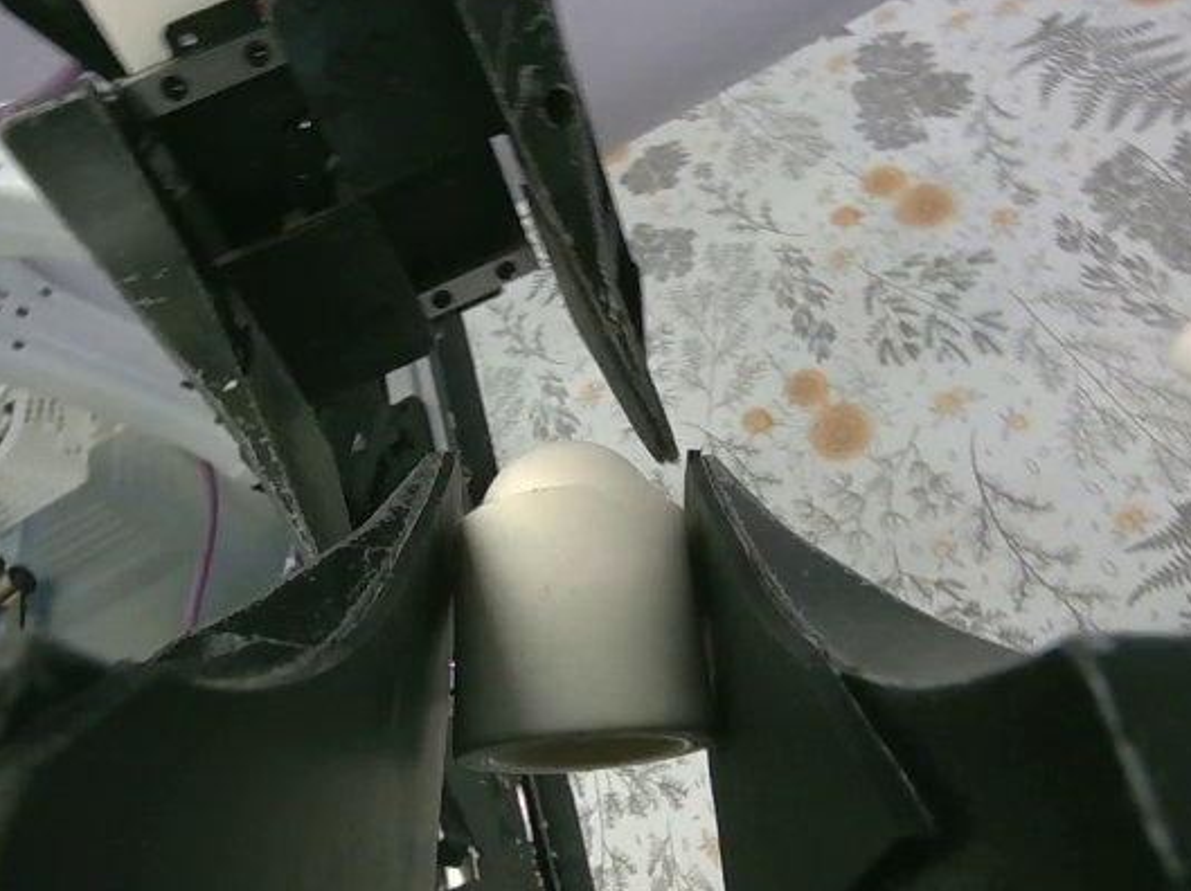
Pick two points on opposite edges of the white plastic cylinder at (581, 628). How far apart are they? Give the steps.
Actual size ≈ 4.3 cm
Opposite edges: (581, 444), (581, 768)
Apparent size = 768 - 444 = 324 px
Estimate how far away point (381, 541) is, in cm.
10.4
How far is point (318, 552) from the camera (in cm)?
18.1
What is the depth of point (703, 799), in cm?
48.2
